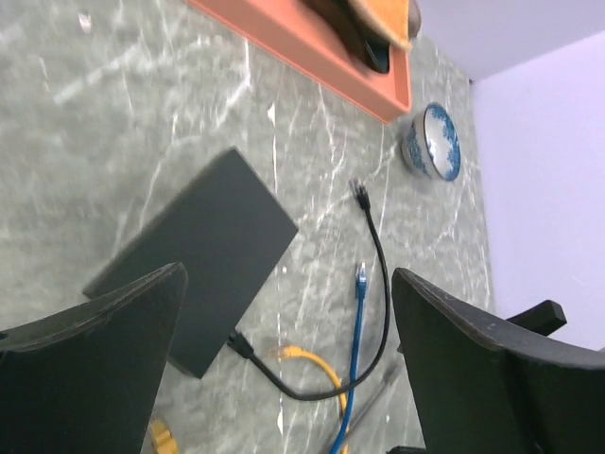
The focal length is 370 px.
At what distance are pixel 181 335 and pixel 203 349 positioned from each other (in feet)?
0.068

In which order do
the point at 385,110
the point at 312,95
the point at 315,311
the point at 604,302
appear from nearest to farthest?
1. the point at 315,311
2. the point at 312,95
3. the point at 385,110
4. the point at 604,302

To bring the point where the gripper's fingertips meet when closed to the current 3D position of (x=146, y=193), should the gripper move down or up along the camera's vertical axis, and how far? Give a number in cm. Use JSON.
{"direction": "up", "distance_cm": 4.5}

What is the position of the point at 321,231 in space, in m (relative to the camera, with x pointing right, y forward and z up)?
(0.023, 0.414, -0.002)

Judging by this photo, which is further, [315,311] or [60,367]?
[315,311]

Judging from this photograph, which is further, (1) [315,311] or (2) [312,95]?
(2) [312,95]

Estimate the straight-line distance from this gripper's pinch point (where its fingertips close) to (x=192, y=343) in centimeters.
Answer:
14.9

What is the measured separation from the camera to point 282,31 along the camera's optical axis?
36.8 centimetres

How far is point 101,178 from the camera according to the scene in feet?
0.849

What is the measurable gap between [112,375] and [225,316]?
193 millimetres

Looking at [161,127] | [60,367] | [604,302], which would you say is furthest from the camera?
[604,302]

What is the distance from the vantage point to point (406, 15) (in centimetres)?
46.5

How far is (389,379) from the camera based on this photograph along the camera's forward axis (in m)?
0.467

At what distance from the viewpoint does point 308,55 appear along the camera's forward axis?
40.2 cm

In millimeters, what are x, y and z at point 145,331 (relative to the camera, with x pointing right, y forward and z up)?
(-48, 113, -31)

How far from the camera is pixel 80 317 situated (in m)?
0.090

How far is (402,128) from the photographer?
58.1 centimetres

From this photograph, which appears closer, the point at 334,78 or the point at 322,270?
the point at 322,270

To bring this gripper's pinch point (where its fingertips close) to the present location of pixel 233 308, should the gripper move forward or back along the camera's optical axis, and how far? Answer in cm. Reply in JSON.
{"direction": "forward", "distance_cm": 14.0}

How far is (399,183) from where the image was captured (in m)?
0.551

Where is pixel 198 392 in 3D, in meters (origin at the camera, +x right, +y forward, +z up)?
(-0.081, 0.288, -0.128)

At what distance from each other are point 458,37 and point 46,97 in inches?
28.97

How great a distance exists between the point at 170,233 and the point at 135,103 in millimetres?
108

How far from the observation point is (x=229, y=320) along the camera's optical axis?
0.286 meters

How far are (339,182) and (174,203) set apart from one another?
0.229m

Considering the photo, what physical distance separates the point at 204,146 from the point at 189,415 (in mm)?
219

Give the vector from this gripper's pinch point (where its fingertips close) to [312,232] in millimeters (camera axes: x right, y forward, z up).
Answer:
(18, 255, 15)
